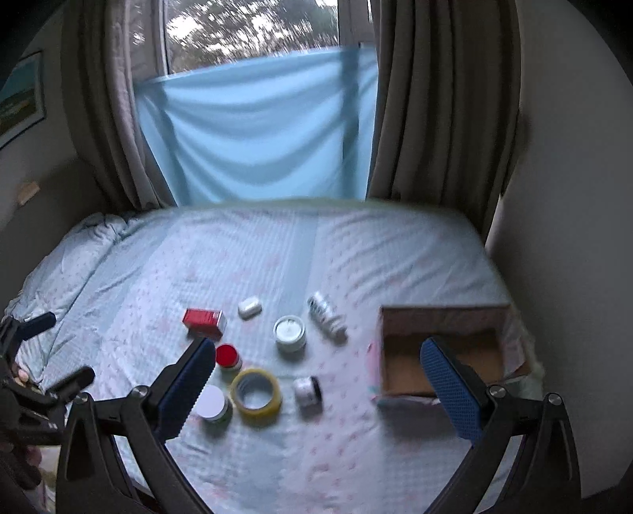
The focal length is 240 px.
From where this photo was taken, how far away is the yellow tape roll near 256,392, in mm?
430
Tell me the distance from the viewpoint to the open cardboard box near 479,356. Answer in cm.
42
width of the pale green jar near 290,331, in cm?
6
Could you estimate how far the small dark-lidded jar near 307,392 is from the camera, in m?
0.39
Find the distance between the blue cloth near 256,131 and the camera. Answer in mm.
944
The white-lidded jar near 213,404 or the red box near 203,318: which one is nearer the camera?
white-lidded jar
